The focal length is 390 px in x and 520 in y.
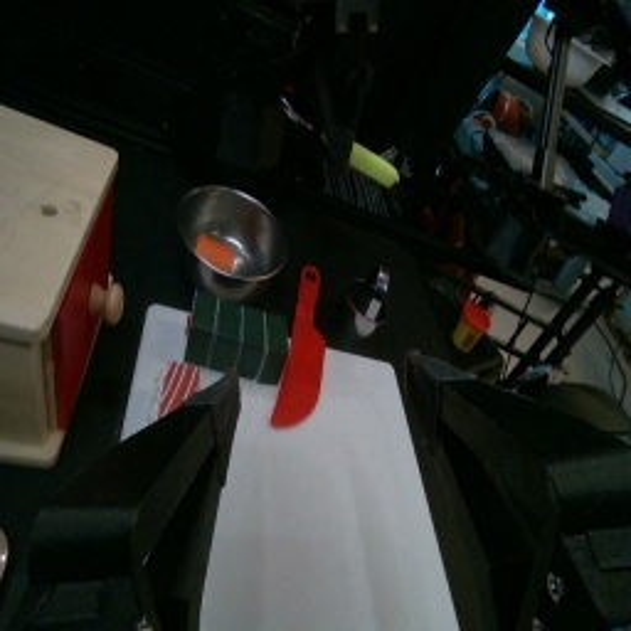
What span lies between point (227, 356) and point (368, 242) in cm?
30.8

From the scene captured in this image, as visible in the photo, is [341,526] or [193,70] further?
[193,70]

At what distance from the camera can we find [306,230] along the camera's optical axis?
0.54 m

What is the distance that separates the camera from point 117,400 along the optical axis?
0.30 metres

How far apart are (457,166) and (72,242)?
30.68 inches

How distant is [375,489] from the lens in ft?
1.15

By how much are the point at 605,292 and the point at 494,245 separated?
848mm

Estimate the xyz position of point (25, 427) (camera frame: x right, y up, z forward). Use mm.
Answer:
(-185, -52, 244)

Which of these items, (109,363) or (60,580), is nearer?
(60,580)

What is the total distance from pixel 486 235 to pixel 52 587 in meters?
0.74

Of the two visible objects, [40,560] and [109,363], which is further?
[109,363]

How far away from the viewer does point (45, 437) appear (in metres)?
0.26

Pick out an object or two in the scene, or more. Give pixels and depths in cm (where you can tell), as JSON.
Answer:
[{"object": "spoon", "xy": [370, 166]}, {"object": "white mat", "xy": [343, 521], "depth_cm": 32.0}, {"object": "round steel dish", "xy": [230, 230], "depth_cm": 44.3}, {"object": "green block", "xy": [242, 333], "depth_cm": 33.7}, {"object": "red spatula", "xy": [301, 373], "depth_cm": 38.3}]

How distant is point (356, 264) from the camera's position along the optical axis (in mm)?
537

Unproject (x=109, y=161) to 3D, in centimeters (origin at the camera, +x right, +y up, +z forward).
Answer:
(-15.3, 8.8, 28.4)

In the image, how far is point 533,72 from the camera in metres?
0.90

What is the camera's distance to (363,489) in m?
0.34

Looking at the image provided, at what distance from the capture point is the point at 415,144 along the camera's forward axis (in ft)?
2.37
